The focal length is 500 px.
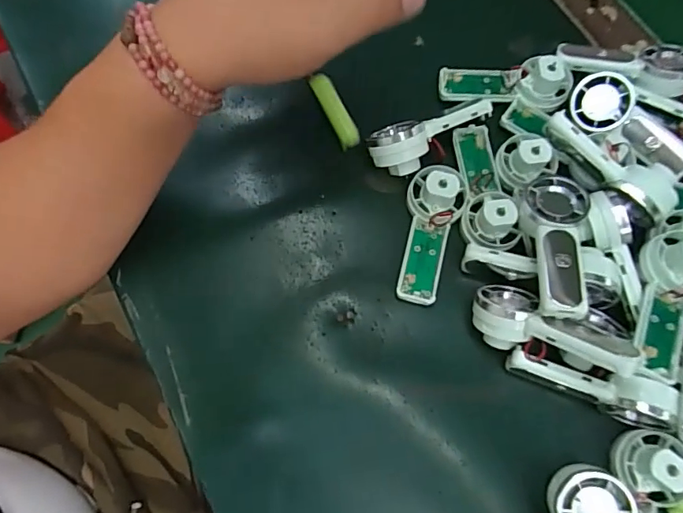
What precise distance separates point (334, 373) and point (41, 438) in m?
0.232

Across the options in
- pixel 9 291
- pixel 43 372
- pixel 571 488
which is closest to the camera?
pixel 571 488

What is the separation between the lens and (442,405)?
11.96 inches

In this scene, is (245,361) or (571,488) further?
(245,361)

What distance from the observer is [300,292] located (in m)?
0.325

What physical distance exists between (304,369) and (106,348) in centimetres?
24.2

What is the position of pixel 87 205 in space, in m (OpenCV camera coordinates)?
(-0.144, -0.029, 0.283)

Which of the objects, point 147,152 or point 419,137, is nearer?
point 147,152

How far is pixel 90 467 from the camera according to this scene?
1.195 ft

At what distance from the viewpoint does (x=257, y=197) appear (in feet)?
1.154

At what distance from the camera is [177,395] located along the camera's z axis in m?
0.303

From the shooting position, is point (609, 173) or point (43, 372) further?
point (43, 372)

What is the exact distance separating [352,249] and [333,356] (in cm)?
7.2

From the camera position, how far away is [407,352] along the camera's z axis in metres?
0.315

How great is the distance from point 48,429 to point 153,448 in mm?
87

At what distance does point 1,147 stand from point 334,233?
0.198 meters

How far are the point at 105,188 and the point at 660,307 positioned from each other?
325mm

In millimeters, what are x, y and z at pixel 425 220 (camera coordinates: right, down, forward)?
(56, -24, 332)

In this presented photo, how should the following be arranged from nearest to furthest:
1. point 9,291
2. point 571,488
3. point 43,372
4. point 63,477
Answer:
point 571,488
point 9,291
point 63,477
point 43,372

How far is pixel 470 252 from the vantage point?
31.2 cm

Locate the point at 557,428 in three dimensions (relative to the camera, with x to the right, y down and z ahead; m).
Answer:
(0.130, 0.103, 0.300)

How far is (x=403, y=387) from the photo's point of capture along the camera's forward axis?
308 millimetres

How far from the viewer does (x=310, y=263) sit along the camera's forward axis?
0.334 meters
